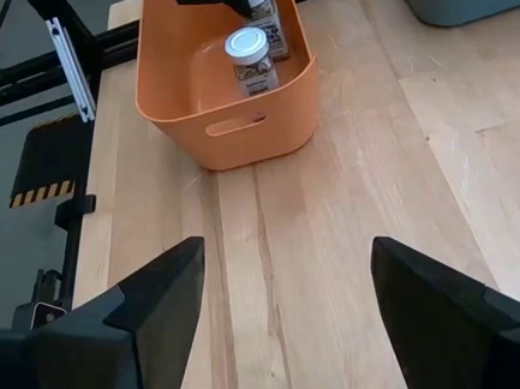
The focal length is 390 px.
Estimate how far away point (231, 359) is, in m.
0.353
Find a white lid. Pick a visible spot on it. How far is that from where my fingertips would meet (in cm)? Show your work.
Where the fingertips would meet: pixel (288, 250), depth ≈ 10.9 cm
White lid: pixel (245, 42), depth ≈ 40.3 cm
Ahead = object depth - fingertip depth = 40.3 - 10.9 = 29.4 cm
Right of the fingertips ≈ -1.6 cm
Down from the fingertips ≈ -16.5 cm
Total distance = √(ahead² + right² + down²) = √(29.4² + (-1.6)² + (-16.5)²) = 33.8 cm
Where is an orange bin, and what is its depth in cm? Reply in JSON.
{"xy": [175, 88], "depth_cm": 50.4}
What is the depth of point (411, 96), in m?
0.443
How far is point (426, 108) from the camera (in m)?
0.428
